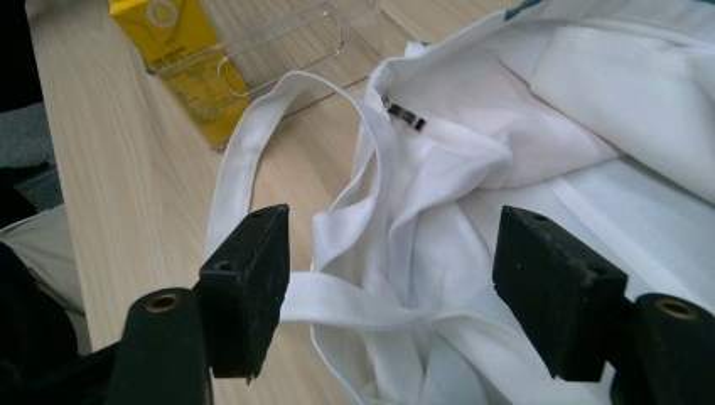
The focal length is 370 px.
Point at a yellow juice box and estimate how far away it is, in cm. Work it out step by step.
Location: (167, 27)
Opposite edges: (160, 77), (217, 38)
Apparent size = sqrt((217 - 160)^2 + (77 - 38)^2) = 69 px
Physical size ≈ 3.9 cm
Distance = focal length * physical size / apparent size = 370 * 3.9 / 69 = 20.9 cm
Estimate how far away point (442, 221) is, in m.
0.200
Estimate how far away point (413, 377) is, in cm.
16.7
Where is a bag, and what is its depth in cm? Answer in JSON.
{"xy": [562, 97], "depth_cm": 22.3}
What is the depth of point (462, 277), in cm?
18.5
